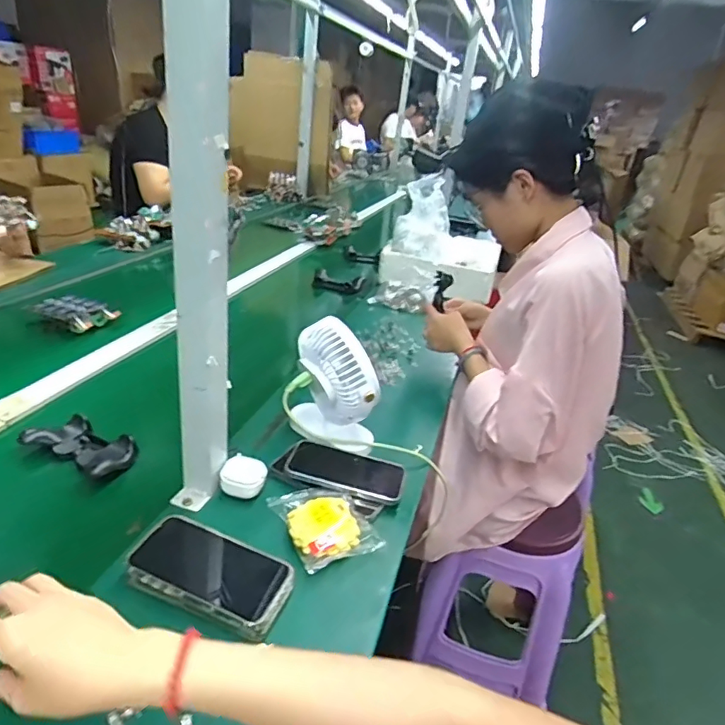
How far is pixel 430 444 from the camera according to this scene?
0.904 meters

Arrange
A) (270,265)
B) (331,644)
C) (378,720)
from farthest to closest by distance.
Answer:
(270,265), (331,644), (378,720)

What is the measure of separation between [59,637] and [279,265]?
61.77 inches

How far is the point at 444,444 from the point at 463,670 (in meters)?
0.548

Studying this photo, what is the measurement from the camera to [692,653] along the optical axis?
1.475 m

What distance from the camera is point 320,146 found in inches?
106.72

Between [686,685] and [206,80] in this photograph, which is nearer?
[206,80]

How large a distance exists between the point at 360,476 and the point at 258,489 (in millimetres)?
147

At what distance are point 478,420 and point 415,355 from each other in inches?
11.28

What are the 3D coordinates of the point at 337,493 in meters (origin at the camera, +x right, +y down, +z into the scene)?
(-0.032, 0.169, 0.666)

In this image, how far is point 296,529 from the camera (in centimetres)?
60.3

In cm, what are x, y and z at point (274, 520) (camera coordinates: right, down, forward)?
(-11.3, 20.4, 66.4)

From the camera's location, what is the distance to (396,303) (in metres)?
1.402

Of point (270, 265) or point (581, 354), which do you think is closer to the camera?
point (581, 354)

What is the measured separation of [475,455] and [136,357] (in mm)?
618

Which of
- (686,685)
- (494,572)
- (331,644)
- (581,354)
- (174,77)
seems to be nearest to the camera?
(174,77)

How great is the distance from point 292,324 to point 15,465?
214.5cm

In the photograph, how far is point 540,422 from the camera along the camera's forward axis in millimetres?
823

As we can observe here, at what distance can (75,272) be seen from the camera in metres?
1.300

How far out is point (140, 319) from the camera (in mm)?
1105

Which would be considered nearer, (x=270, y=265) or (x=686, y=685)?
(x=686, y=685)

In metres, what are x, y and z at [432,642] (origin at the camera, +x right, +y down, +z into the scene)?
(0.158, 0.636, 1.169)

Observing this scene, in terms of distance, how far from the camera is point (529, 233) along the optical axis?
920mm
